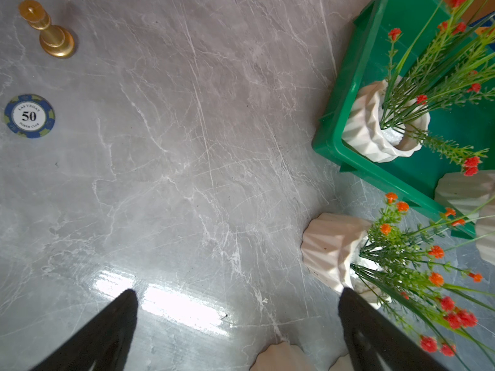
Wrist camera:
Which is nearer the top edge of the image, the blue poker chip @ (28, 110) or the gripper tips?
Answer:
The blue poker chip @ (28, 110)
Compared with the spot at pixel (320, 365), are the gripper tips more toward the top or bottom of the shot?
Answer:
Top
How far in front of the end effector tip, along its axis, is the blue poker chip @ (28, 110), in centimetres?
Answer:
Roughly 15.1 centimetres
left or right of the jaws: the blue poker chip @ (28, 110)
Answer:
Left
